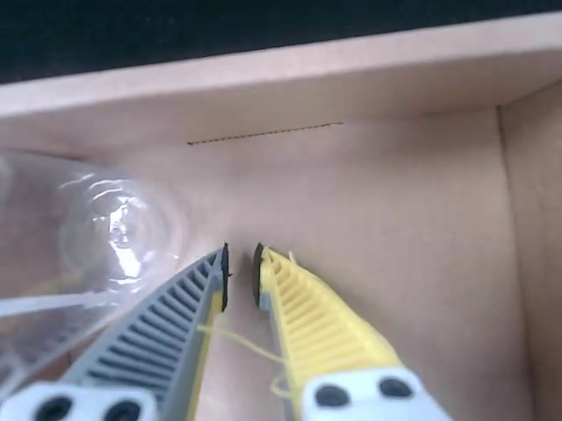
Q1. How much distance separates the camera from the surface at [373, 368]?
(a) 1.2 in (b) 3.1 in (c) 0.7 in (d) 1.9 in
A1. b

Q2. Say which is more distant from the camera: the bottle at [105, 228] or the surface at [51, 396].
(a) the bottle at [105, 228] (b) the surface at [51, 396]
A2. a

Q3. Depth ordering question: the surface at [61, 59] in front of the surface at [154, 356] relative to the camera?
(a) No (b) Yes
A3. a

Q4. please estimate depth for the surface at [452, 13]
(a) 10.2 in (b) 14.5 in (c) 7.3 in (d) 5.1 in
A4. d

